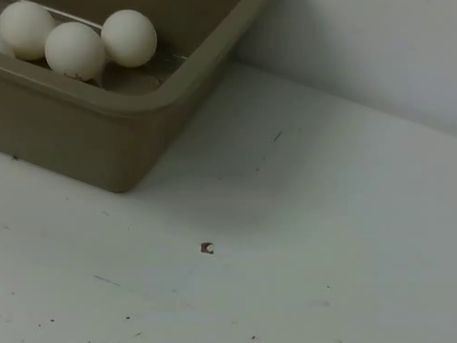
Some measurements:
Prompt: Does the width of the ball located at column 127, row 33 exceed 20 mm? Answer in JSON.
Response: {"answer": true}

